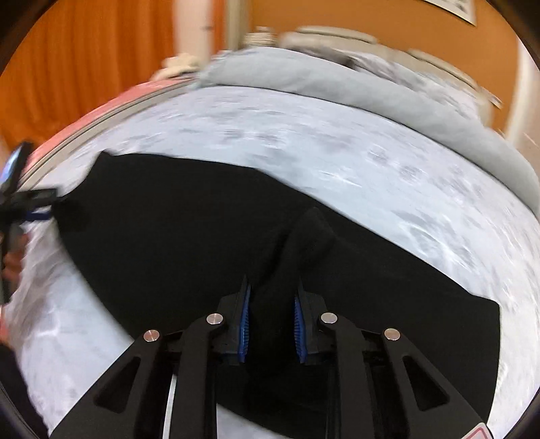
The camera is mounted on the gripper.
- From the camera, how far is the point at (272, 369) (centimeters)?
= 10.9
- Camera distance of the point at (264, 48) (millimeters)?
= 806
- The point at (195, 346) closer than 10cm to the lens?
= Yep
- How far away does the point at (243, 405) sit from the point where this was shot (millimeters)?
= 96
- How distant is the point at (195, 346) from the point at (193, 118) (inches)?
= 22.3
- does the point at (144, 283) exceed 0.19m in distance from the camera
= Nope
